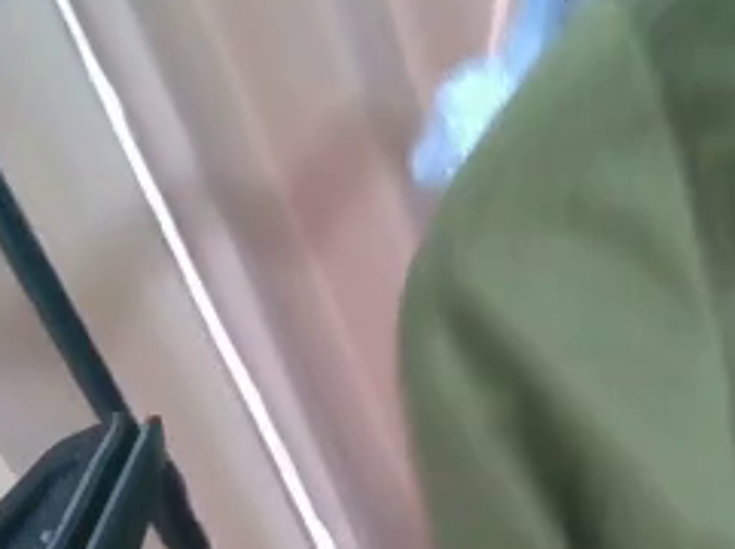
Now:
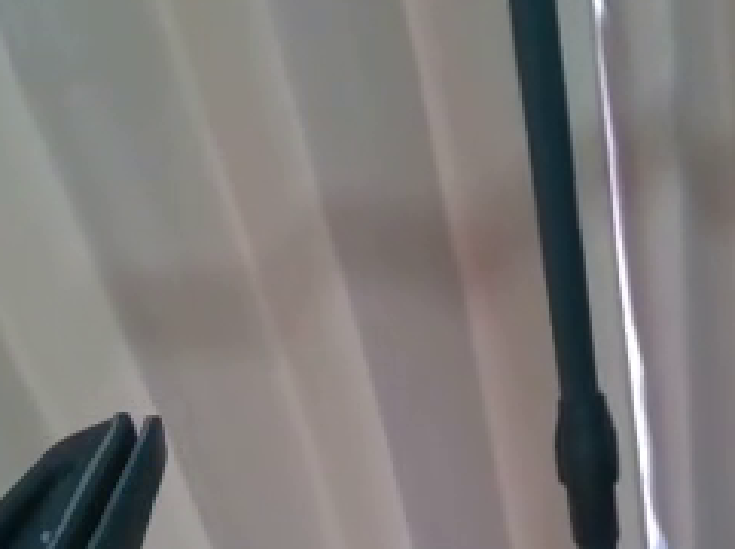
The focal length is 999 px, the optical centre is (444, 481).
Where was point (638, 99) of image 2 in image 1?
[172, 169]
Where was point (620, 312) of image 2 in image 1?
[220, 352]
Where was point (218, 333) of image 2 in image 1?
out of view
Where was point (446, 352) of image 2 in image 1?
[74, 422]
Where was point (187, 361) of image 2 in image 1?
out of view
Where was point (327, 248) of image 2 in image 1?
out of view
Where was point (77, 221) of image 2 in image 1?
out of view
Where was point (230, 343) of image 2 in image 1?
out of view
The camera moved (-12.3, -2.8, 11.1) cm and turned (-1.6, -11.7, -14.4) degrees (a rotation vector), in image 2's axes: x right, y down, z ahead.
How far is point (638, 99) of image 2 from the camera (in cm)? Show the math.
Match in image 1: (172, 169)
Lens distortion: small
With the camera's turn undone = (172, 169) rotated by (1.6, 11.7, 14.4) degrees = (466, 115)
Shift in x = 466 - 638 = -172 px
Pixels from centre = 466 - 444 = 22 px
Depth = (focal length * move right - pixels from centre * move ahead) / shift = (999 * (-12.3) - 22 * 11.1) / (-172) = (-12287.7 - 244.2) / (-172) = -12531.9 / (-172) = 72.9 cm
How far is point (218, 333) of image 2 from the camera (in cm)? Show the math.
Match in image 1: out of view, so can't triangulate
Estimated depth: about 78.3 cm
